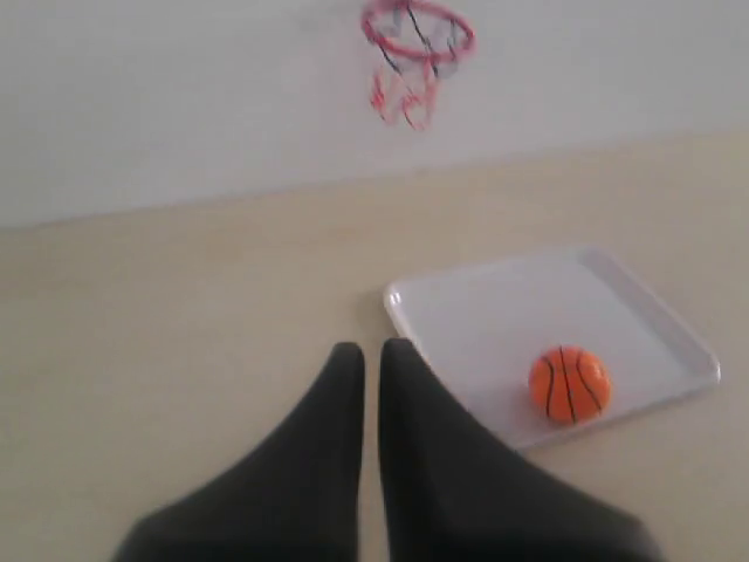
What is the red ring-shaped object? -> It looks like a small toy basketball hoop with bits of netting hanging from it.
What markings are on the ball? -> It has dark curved lines like the seams of a basketball.
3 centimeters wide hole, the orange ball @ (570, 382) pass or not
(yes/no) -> no
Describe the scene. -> A small orange toy ball sits in a shallow, light-coloured tray on a tan surface. A red hoop with hanging netting is at the top, in front of a pale wall or panel. Two dark gripper fingers reach in from the bottom.
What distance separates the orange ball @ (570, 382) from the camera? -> About 43.2 centimeters from the camera.
